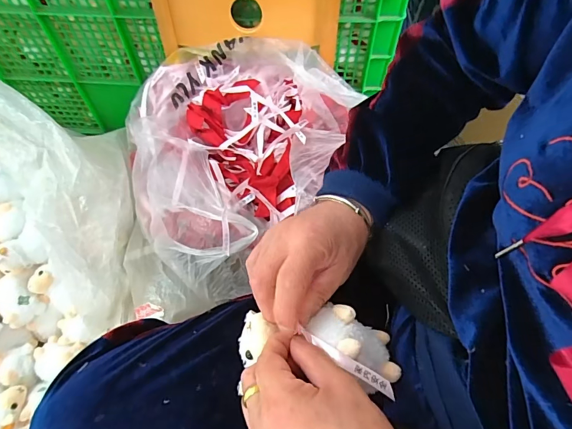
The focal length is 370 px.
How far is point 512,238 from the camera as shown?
226 mm

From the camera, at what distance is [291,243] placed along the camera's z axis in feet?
0.939

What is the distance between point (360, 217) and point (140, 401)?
233mm

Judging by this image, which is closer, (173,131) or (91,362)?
(91,362)

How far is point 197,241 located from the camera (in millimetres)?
566

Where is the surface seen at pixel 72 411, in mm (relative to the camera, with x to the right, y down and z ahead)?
(-161, 148, 280)

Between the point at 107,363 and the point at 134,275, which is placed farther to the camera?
the point at 134,275

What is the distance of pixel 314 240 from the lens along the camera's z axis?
11.16 inches

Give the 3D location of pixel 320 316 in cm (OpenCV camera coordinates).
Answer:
(2.8, 8.2, 29.8)

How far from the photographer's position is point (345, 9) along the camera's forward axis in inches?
24.53

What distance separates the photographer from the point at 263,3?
56.7 centimetres

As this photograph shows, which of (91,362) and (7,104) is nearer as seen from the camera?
(91,362)

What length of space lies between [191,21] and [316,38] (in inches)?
7.90

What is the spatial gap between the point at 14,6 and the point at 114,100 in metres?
0.216

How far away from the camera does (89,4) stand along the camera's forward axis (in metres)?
0.621

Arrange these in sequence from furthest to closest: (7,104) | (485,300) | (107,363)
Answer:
(7,104), (107,363), (485,300)

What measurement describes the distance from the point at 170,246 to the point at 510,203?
18.10 inches

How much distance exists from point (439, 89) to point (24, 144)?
1.899 feet

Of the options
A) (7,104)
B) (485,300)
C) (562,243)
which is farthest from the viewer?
(7,104)

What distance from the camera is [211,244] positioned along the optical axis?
565 millimetres

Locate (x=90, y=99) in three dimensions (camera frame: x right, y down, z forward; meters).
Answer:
(-0.417, -0.245, 0.792)

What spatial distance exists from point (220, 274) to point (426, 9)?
3.289 ft

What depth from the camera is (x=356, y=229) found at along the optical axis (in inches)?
12.52
